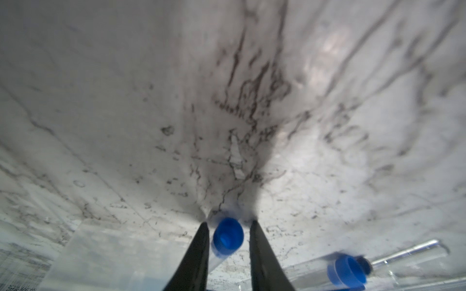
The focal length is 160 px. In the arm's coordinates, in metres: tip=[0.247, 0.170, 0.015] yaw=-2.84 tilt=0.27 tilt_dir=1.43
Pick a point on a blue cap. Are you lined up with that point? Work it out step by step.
Blue cap: pixel (232, 238)
Spot straight below the gripper: (224, 232)
Gap right in the image ≈ 0.005 m
Gap up in the image ≈ 0.009 m (measured in the arm's xy plane; from this camera angle, the point appears below the landing spot)
Image right, in the arm's axes = (cos(yaw), sin(yaw)) = (cos(-2.84), sin(-2.84)) = (-0.955, -0.297)
Image up, in the arm's axes = (-sin(yaw), cos(yaw)) = (0.297, -0.955)
Move = gap right × image right + gap up × image up = 0.005 × (-0.955, -0.297) + 0.009 × (0.297, -0.955) = (-0.002, -0.010) m
Target = tip + move = (0.247, 0.170) + (-0.002, -0.010) = (0.245, 0.160) m
Distance to move = √((-0.002)² + (-0.010)²) = 0.010 m
Lined up (within 0.02 m)? 0.010 < 0.02, so yes
